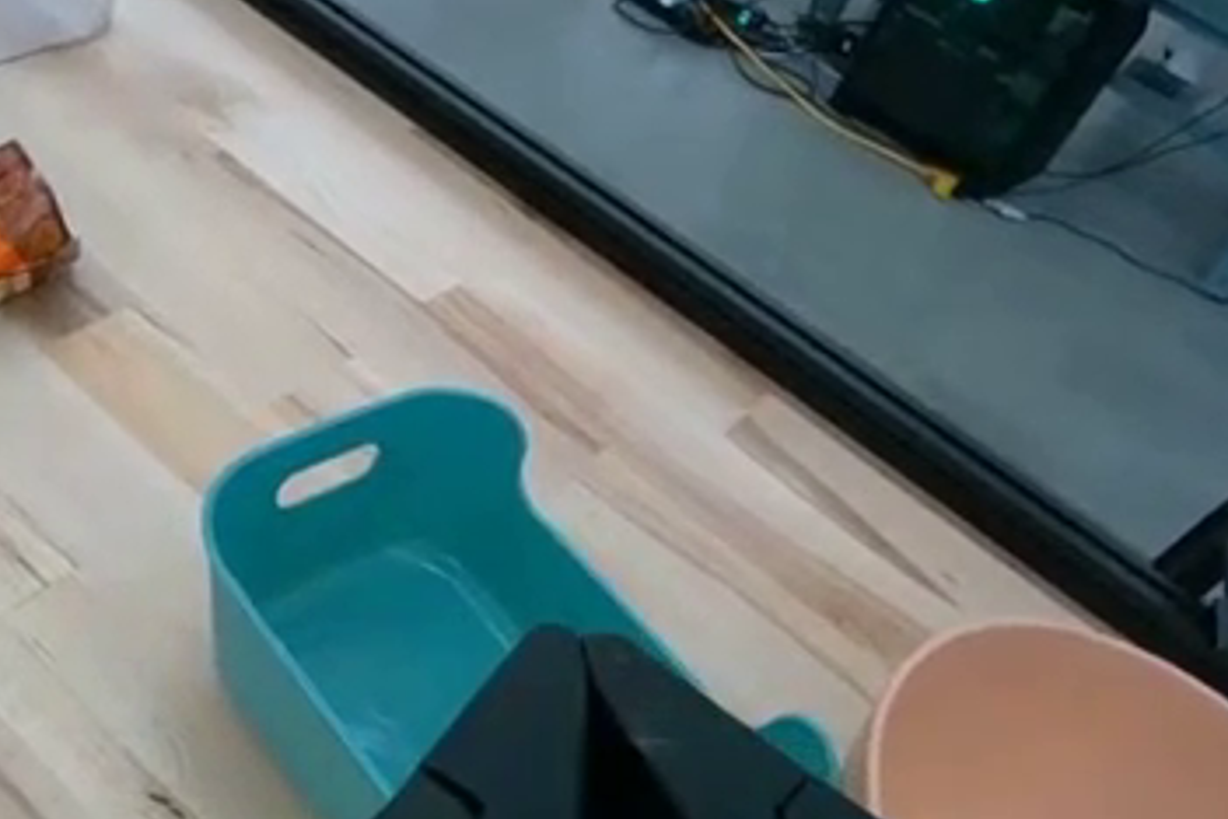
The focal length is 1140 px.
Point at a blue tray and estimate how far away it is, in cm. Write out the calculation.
Pixel: (386, 572)
Opposite edges: (224, 684), (536, 519)
Size in the image = sqrt((536 - 224)^2 + (684 - 519)^2) = 353 px
Real size ≈ 10.1 cm
Depth = focal length * real size / size in the image = 1140 * 10.1 / 353 = 32.6 cm
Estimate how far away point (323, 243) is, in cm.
45.1
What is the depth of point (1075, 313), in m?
2.519
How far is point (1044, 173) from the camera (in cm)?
292.2
